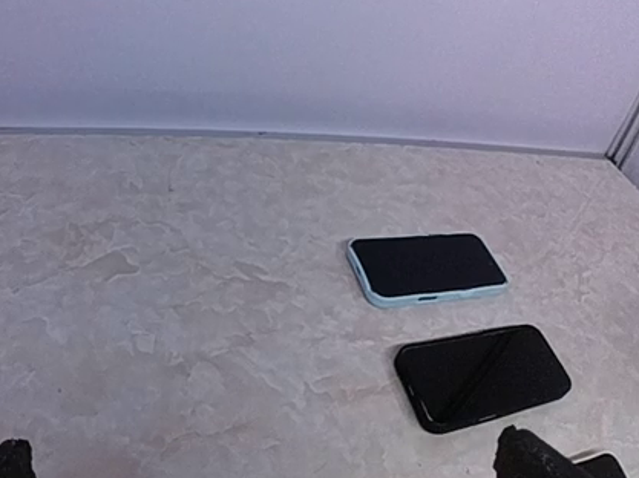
Of point 279,403 and point 480,147, which lies nearer to the camera?
Point 279,403.
Is point 599,248 or point 500,353 the nearer one?
Point 500,353.
how far apart point 279,403 and point 480,147
20.6 inches.
